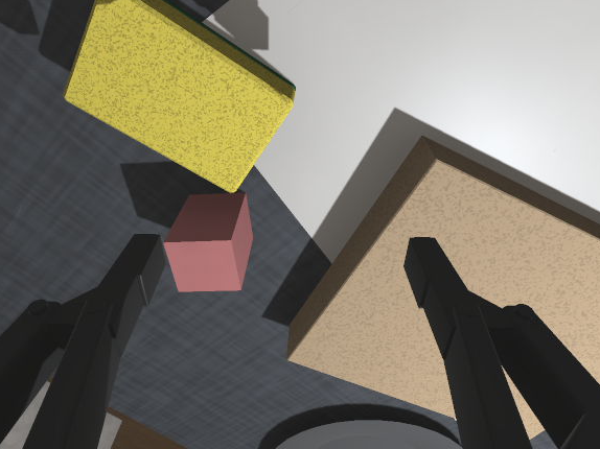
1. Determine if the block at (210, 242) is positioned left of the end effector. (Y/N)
Y
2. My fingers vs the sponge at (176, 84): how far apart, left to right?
Probably 5.3 cm to the left.
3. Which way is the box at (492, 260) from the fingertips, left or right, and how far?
Probably 12.1 cm to the right.
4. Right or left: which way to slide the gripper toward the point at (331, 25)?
From what I can see, right.
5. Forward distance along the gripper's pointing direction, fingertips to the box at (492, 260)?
6.8 cm.
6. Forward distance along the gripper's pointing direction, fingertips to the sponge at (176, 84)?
8.0 cm ahead.
